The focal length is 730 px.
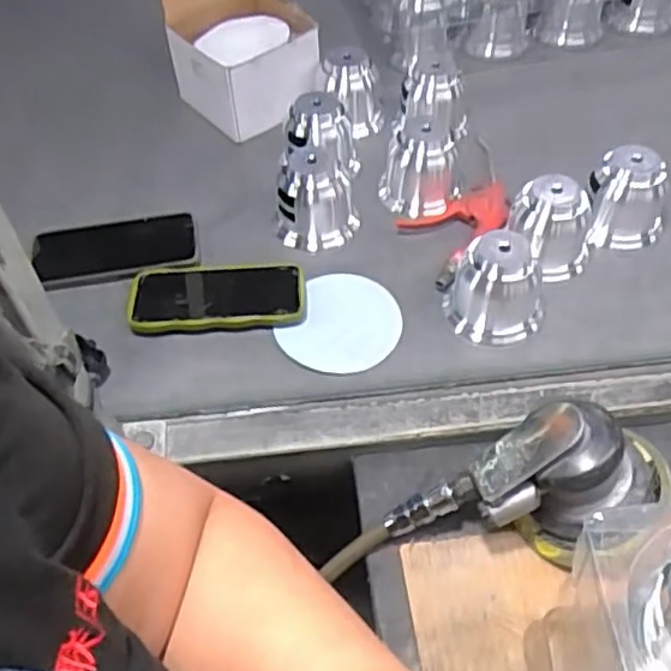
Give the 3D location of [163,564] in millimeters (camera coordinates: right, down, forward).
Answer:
(-69, 92, 295)

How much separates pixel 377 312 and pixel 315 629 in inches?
17.74

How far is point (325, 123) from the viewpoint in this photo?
80.2cm

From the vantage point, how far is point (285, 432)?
0.619m

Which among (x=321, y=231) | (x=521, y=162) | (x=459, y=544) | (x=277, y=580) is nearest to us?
(x=277, y=580)

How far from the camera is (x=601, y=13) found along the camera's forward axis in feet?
3.335

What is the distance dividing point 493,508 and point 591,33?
779 millimetres

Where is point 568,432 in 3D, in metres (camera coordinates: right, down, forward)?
(0.162, 0.068, 0.512)

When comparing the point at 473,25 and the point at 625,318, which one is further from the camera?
the point at 473,25

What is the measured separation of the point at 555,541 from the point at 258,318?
328mm

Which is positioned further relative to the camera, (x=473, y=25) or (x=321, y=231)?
(x=473, y=25)

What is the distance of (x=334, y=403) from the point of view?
64.3 cm

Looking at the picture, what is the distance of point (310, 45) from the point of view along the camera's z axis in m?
0.869

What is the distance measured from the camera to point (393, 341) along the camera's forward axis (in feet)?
2.258

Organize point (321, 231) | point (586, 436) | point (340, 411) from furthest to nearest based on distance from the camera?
1. point (321, 231)
2. point (340, 411)
3. point (586, 436)

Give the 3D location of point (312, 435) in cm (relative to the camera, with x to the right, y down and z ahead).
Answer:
(-1.9, 8.4, 61.7)

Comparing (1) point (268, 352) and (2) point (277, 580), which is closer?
(2) point (277, 580)

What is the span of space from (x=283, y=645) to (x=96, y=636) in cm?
7.8

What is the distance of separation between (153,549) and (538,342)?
48.8cm

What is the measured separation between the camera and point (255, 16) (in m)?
0.947

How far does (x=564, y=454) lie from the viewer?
50.5 cm

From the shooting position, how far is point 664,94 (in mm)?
898

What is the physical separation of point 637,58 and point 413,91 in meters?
0.353
